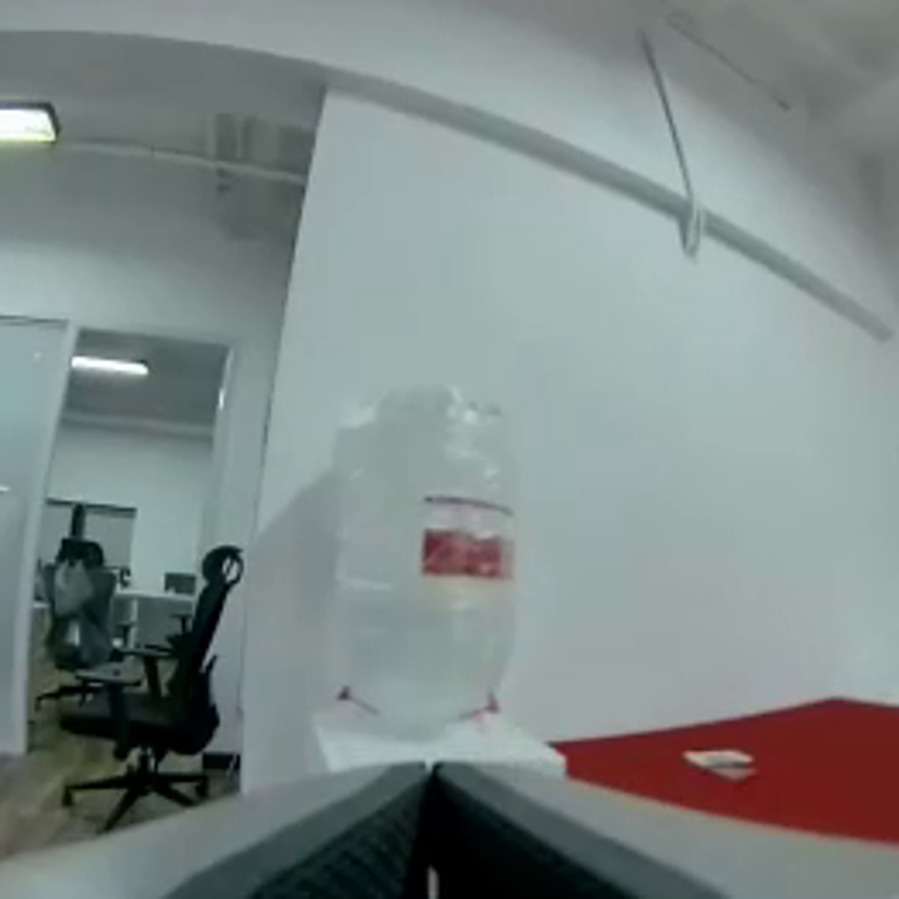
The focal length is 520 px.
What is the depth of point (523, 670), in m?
0.970
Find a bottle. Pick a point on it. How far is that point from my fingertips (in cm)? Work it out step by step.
Where the fingertips would meet: pixel (452, 751), depth ≈ 11.0 cm
Bottle: pixel (423, 461), depth ≈ 63.4 cm
Ahead = object depth - fingertip depth = 63.4 - 11.0 = 52.4 cm
Right of the fingertips ≈ 0.0 cm
Down from the fingertips ≈ -11.8 cm
Straight-line distance = √(ahead² + right² + down²) = √(52.4² + 0.0² + (-11.8)²) = 53.7 cm
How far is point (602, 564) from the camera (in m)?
1.049
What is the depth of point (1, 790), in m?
1.719
